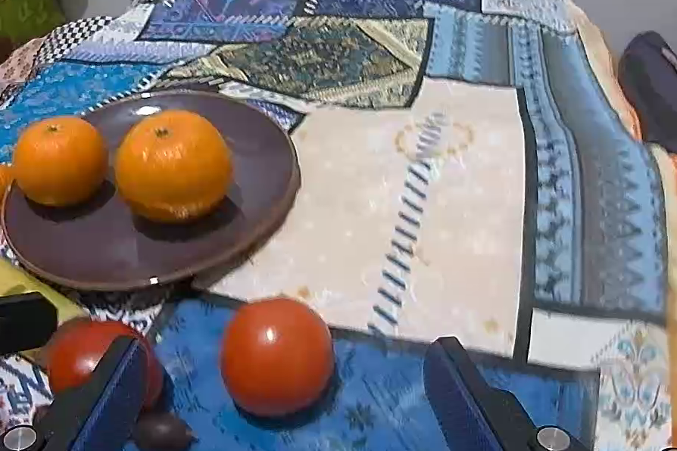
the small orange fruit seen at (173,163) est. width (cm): 7
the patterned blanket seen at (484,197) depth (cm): 25
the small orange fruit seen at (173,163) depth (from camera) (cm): 24
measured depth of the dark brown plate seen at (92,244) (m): 0.27
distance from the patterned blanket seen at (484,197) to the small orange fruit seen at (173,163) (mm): 172
